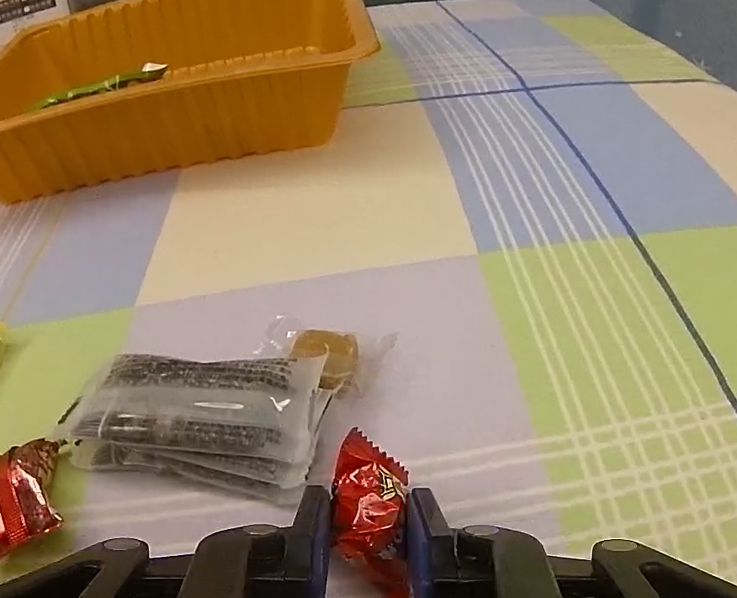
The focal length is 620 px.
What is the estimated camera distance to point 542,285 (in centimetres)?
24.4

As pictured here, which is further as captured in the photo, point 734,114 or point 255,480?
point 734,114

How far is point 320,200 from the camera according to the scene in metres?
0.307

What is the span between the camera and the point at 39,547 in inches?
6.57

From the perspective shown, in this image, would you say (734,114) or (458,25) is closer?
(734,114)

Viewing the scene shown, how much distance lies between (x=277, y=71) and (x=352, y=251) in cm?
10.0

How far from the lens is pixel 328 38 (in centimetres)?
42.6

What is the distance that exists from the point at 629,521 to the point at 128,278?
0.228 metres

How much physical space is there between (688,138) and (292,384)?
287mm

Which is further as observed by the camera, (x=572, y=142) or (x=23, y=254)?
(x=572, y=142)

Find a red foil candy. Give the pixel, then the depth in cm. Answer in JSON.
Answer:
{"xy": [368, 514], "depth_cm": 13.3}

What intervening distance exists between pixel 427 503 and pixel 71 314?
0.200 m

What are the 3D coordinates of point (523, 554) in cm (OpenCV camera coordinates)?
(2.3, 3.8, 8.6)

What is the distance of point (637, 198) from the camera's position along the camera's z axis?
0.289 metres

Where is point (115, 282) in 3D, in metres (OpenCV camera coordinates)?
(-0.115, -0.009, 0.273)

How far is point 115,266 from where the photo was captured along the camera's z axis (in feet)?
0.925

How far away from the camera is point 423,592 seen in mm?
92

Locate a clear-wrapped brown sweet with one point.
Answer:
(334, 355)

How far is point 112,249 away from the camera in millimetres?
294
